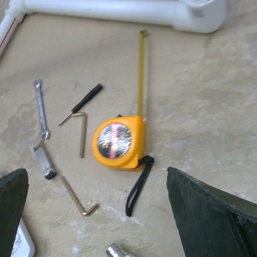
Distance from the fingertips to the tape measure near column 119, row 141: 0.10 m.
